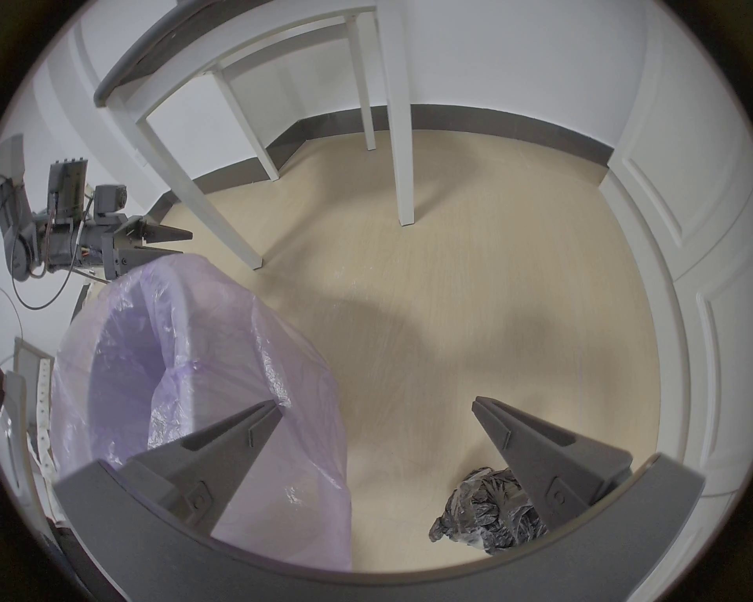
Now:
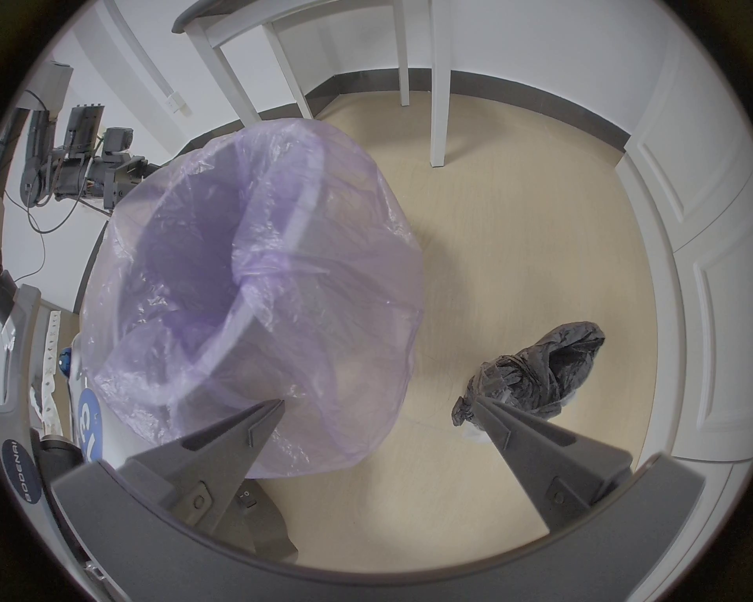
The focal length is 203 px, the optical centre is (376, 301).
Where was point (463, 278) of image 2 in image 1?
[442, 368]
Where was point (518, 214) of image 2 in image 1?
[502, 274]
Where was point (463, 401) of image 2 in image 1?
[441, 522]
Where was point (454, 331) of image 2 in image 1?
[435, 431]
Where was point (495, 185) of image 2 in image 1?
[473, 239]
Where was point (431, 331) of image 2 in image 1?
[409, 434]
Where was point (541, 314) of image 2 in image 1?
[533, 394]
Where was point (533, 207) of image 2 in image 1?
[518, 261]
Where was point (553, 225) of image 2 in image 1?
[542, 280]
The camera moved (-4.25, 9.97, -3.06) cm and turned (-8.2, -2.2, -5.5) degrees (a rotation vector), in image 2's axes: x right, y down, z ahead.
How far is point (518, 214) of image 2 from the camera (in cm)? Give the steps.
Match in image 1: (502, 274)
Lens distortion: too large to triangulate
Depth ≈ 32.5 cm
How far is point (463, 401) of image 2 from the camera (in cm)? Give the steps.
Match in image 1: (441, 522)
Lens distortion: too large to triangulate
Depth ≈ 19.2 cm
